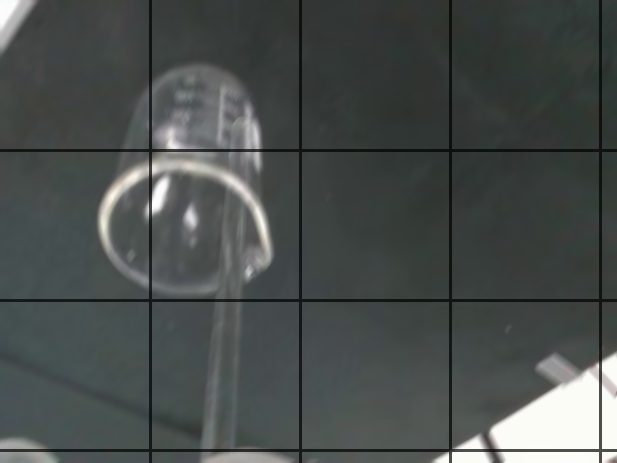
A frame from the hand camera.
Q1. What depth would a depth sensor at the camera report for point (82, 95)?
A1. 30.4 cm

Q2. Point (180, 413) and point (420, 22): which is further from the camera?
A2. point (180, 413)

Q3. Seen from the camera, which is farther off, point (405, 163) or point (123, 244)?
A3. point (405, 163)

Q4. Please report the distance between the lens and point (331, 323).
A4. 43.0 cm

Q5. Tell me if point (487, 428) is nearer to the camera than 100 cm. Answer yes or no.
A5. yes

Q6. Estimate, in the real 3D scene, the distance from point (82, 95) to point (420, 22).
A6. 17.5 cm

